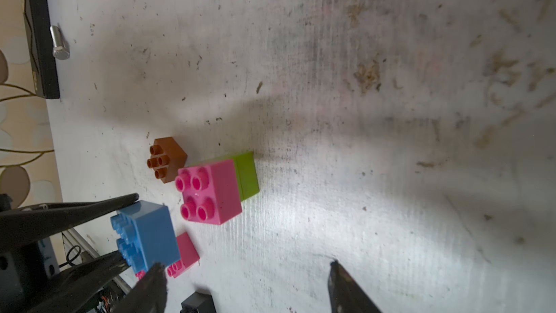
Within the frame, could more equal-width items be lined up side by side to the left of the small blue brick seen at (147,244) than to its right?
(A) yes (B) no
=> B
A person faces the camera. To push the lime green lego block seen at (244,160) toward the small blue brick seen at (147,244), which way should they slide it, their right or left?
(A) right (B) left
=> A
